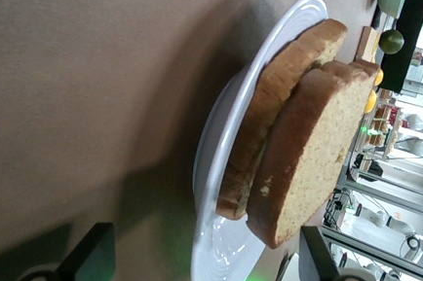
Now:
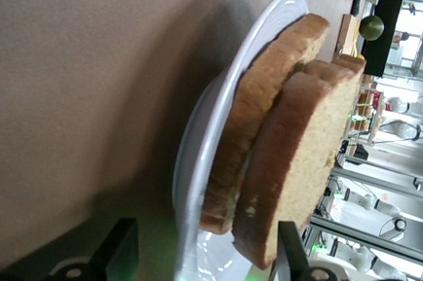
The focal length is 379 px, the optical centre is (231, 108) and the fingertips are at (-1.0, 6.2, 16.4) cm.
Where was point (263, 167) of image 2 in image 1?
[278, 151]
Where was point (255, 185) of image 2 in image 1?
[270, 167]
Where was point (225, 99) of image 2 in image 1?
[247, 89]
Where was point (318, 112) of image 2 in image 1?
[331, 104]
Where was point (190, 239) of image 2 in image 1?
[207, 220]
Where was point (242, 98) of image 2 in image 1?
[262, 88]
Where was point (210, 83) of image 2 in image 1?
[234, 75]
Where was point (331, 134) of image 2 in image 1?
[343, 131]
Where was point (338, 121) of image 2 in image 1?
[350, 119]
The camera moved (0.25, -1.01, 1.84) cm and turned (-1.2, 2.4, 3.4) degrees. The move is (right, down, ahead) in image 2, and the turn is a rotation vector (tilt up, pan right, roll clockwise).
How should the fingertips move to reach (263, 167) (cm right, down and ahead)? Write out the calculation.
Match in image 1: (278, 151)
Lens distortion: small
With the camera's turn undone = (278, 151) rotated by (1.2, -2.4, -3.4) degrees = (264, 140)
Disparity in y = 140 − 167 = -27 px
Pixels from centre = 140 − 108 = 32 px
Depth = (focal length × move down − pixels from centre × move ahead) / disparity = (379 × (-1.01) − 32 × 1.84) / (-27) = (-382.79 − 58.88) / (-27) = -441.67 / (-27) = 16.4 cm
Right of the camera = (x − centre x) × depth / focal length = (263 − 231) × 16.4 / 379 = 1.4 cm
Down from the camera = (y − centre y) × depth / focal length = (167 − 108) × 16.4 / 379 = 2.6 cm
Offset = (right, down, depth) − fingertips = (1.4, 2.6, 16.4) − (-1.0, 6.2, 16.4) = (2.4, -3.6, 0.0) cm
Between the fingers? no
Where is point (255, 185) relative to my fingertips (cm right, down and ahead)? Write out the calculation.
Match in image 1: (270, 167)
Lens distortion: small
With the camera's turn undone = (270, 167) rotated by (1.2, -2.4, -3.4) degrees = (257, 157)
Disparity in y = 157 − 185 = -28 px
Pixels from centre = 157 − 108 = 49 px
Depth = (focal length × move down − pixels from centre × move ahead) / disparity = (379 × (-1.01) − 49 × 1.84) / (-28) = (-382.79 − 90.16) / (-28) = -472.95 / (-28) = 16.9 cm
Right of the camera = (x − centre x) × depth / focal length = (255 − 231) × 16.9 / 379 = 1.1 cm
Down from the camera = (y − centre y) × depth / focal length = (185 − 108) × 16.9 / 379 = 3.4 cm
Offset = (right, down, depth) − fingertips = (1.1, 3.4, 16.9) − (-1.0, 6.2, 16.4) = (2.1, -2.8, 0.5) cm
Between the fingers? no
